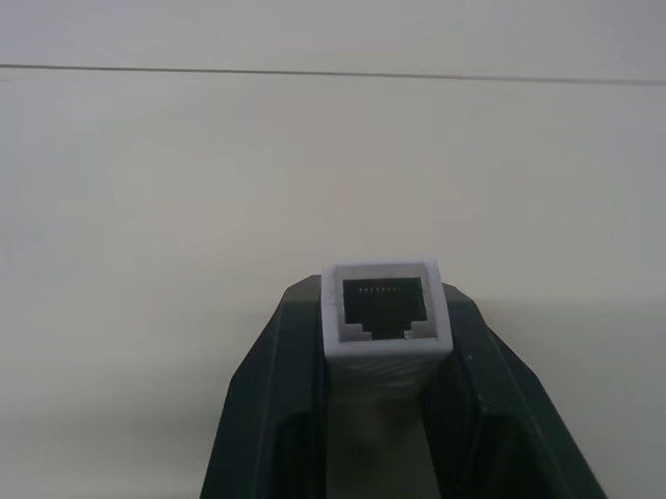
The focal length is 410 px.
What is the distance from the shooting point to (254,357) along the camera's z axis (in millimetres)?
63

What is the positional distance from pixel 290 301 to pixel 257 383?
0.018 metres

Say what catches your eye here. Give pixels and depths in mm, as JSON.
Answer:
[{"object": "white coupler", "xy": [388, 313], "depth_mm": 69}]

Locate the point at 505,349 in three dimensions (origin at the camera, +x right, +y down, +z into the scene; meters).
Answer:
(0.028, 0.016, 0.066)

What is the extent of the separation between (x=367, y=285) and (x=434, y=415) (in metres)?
0.027

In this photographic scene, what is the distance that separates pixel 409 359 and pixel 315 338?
0.016 meters

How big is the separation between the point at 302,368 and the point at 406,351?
0.017m

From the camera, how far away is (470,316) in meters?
0.071

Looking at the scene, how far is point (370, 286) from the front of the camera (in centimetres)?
7.0

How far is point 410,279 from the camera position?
7.1 centimetres

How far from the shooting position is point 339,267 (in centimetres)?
7.1

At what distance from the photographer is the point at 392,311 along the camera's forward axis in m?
0.069

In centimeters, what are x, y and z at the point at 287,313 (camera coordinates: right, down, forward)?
(-0.8, 1.1, 7.1)

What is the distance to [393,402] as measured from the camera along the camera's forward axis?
0.081 meters

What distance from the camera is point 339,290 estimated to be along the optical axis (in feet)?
0.228
